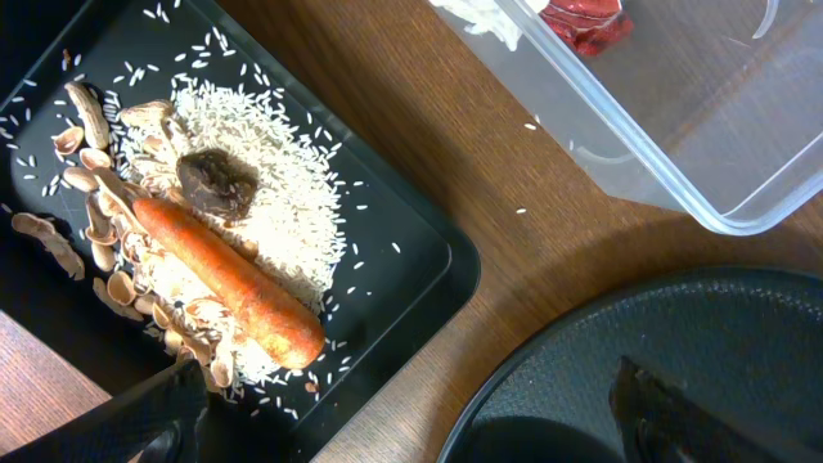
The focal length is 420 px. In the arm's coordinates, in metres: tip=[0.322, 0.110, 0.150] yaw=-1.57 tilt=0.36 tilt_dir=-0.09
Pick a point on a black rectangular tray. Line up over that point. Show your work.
Black rectangular tray: at (416, 283)
Where the gripper would land: (403, 264)
Offset right in the picture ≈ 0.007 m
Offset up in the picture ≈ -0.012 m
Picture right, in the arm's axes = (cos(yaw), sin(yaw)) = (cos(-1.57), sin(-1.57)) = (0.001, -1.000)
Picture up, in the arm's axes = (-sin(yaw), cos(yaw)) = (1.000, 0.001)
Move = offset right × picture right + offset up × picture up = 0.007 × (0.001, -1.000) + (-0.012) × (1.000, 0.001) = (-0.012, -0.007) m
New position = tip + move = (0.322, 0.110) + (-0.012, -0.007) = (0.310, 0.103) m
Distance to move = √((-0.012)² + (-0.007)²) = 0.014 m
Already lined up (within 0.02 m)? 0.014 < 0.02, so yes
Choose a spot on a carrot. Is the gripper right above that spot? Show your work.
Carrot: at (280, 326)
Where the gripper would land: (403, 264)
Offset right in the picture ≈ -0.066 m
Offset up in the picture ≈ -0.028 m
Picture right, in the arm's axes = (cos(yaw), sin(yaw)) = (cos(-1.57), sin(-1.57)) = (0.001, -1.000)
Picture up, in the arm's axes = (-sin(yaw), cos(yaw)) = (1.000, 0.001)
Move = offset right × picture right + offset up × picture up = -0.066 × (0.001, -1.000) + (-0.028) × (1.000, 0.001) = (-0.028, 0.066) m
New position = tip + move = (0.322, 0.110) + (-0.028, 0.066) = (0.294, 0.176) m
Distance to move = √((-0.028)² + 0.066²) = 0.072 m
Lined up (within 0.02 m)? 0.072 ≥ 0.02, so no
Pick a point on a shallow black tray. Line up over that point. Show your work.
Shallow black tray: at (718, 327)
Where the gripper would land: (403, 264)
Offset right in the picture ≈ 0.199 m
Offset up in the picture ≈ -0.040 m
Picture right, in the arm's axes = (cos(yaw), sin(yaw)) = (cos(-1.57), sin(-1.57)) = (0.001, -1.000)
Picture up, in the arm's axes = (-sin(yaw), cos(yaw)) = (1.000, 0.001)
Move = offset right × picture right + offset up × picture up = 0.199 × (0.001, -1.000) + (-0.040) × (1.000, 0.001) = (-0.040, -0.199) m
New position = tip + move = (0.322, 0.110) + (-0.040, -0.199) = (0.282, -0.089) m
Distance to move = √((-0.040)² + (-0.199)²) = 0.203 m
Already lined up (within 0.02 m)? 0.203 ≥ 0.02, so no
